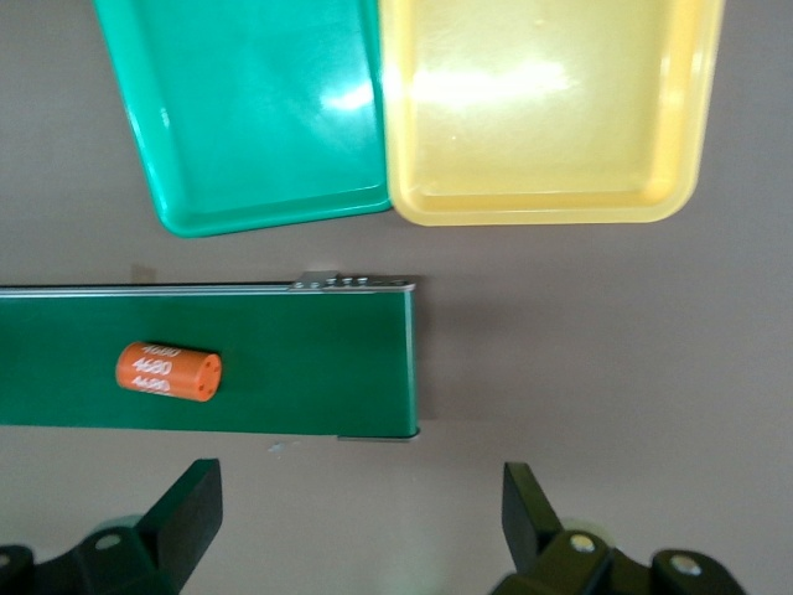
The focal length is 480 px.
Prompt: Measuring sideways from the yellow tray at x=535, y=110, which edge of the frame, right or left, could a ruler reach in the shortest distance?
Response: right

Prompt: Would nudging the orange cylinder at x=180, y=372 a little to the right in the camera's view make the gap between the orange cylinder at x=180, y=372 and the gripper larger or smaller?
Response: smaller

